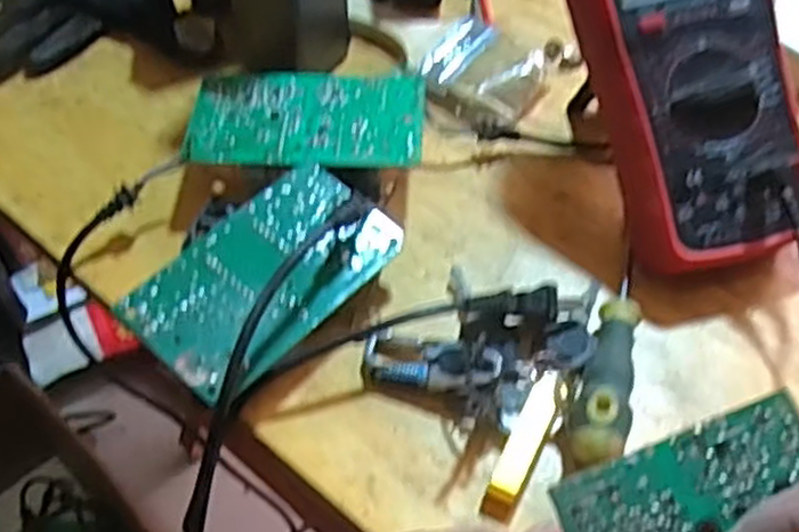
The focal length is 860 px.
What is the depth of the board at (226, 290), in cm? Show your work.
Edges: (151, 354), (348, 188)
Physical span ≈ 11.9 cm
Span in the image = √((348 - 151)² + (354 - 188)²) = 258 px
Distance from the camera = focal length · physical span / span in the image = 860 · 11.9 / 258 = 39.7 cm
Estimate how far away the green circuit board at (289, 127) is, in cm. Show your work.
Edges: (188, 117), (425, 121)
Physical span ≈ 12.7 cm
Span in the image = √((425 - 188)² + (121 - 117)²) = 237 px
Distance from the camera = focal length · physical span / span in the image = 860 · 12.7 / 237 = 46.1 cm
